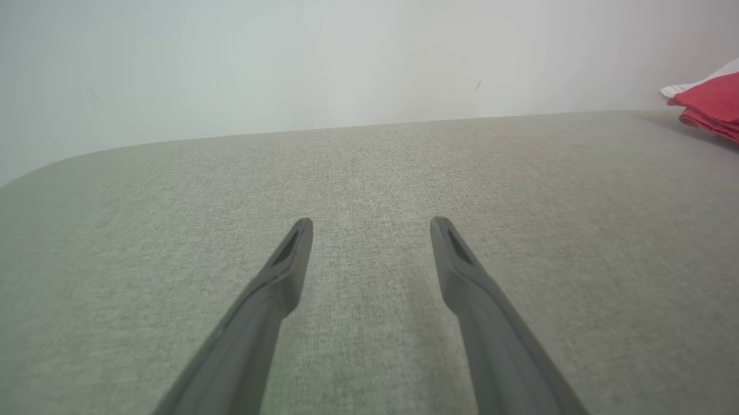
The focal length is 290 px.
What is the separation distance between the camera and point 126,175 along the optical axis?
0.805ft

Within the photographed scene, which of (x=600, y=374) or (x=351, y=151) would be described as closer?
(x=600, y=374)

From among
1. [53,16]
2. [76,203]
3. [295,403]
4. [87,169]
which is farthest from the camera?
[53,16]

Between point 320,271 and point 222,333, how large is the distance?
0.267ft

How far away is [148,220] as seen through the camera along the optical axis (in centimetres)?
18.4

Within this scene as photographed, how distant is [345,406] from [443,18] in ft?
1.63

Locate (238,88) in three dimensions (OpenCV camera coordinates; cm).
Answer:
(-20.2, -18.4, 44.6)

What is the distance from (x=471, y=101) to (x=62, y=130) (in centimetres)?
67.1

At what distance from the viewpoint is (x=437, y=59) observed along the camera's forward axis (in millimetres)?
462

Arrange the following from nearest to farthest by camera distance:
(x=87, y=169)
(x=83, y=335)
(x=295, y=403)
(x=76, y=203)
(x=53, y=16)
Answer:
(x=295, y=403), (x=83, y=335), (x=76, y=203), (x=87, y=169), (x=53, y=16)

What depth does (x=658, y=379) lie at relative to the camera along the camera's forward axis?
0.10 metres

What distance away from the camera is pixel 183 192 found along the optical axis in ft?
0.69

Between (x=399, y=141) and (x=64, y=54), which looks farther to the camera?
(x=64, y=54)

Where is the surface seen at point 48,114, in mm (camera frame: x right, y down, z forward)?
(-498, -145, 423)

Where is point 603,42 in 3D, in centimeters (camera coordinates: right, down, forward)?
(39.1, -27.6, 47.5)

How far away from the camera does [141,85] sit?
1.388ft

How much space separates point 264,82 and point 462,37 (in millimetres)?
311

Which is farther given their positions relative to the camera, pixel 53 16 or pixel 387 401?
pixel 53 16

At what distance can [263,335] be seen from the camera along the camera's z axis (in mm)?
68

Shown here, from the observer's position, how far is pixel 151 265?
0.15 m

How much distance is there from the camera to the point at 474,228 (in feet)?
0.54

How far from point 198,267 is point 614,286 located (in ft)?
0.67

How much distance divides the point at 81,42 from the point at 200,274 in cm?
47.3
